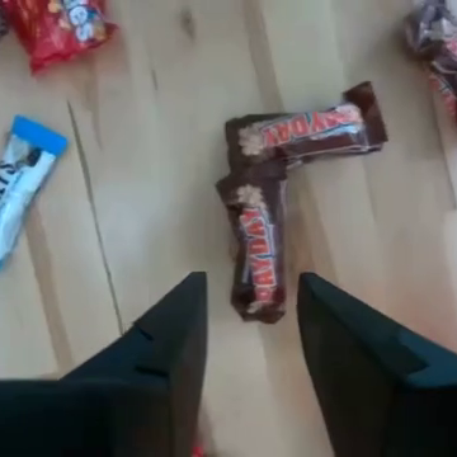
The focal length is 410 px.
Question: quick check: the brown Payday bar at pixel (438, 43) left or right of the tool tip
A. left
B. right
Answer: B

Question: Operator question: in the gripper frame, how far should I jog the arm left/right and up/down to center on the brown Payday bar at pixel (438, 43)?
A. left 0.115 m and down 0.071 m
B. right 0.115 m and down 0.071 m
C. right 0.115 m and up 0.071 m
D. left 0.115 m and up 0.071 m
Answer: C

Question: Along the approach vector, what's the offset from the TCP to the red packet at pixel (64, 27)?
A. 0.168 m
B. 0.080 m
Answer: A

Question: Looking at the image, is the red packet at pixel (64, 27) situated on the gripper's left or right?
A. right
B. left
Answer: B

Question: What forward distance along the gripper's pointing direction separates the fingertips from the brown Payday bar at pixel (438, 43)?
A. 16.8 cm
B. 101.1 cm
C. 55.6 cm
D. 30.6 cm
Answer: A

